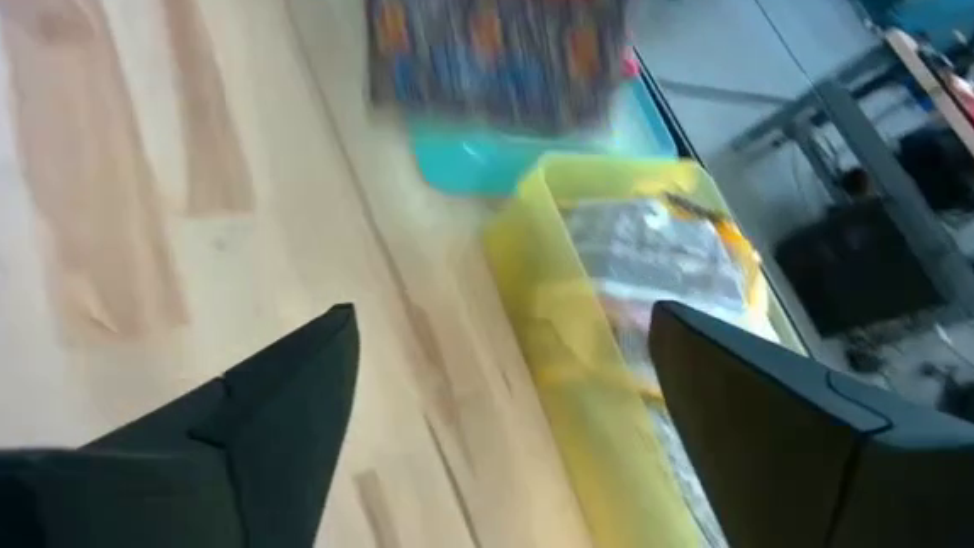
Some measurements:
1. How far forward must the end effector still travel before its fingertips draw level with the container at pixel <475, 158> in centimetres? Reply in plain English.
20.6cm in the pointing direction.
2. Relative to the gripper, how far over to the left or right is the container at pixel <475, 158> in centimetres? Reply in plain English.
Something like 0.6cm to the left.
